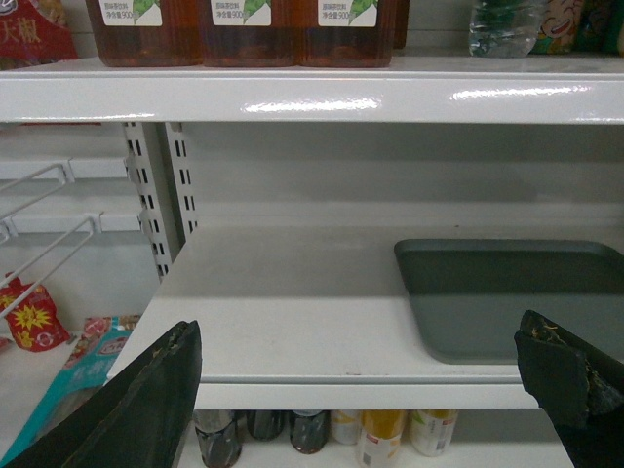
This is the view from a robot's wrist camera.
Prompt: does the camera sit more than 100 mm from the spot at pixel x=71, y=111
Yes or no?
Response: Yes.

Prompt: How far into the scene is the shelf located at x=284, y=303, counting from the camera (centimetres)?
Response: 51.1 cm.

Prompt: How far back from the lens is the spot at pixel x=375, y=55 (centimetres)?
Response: 28.7 cm.

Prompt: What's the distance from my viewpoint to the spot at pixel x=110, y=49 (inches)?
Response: 10.9 in.

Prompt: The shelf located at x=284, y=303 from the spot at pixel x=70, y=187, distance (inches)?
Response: 16.3 in.

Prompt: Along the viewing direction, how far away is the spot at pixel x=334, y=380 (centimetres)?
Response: 40.6 cm.

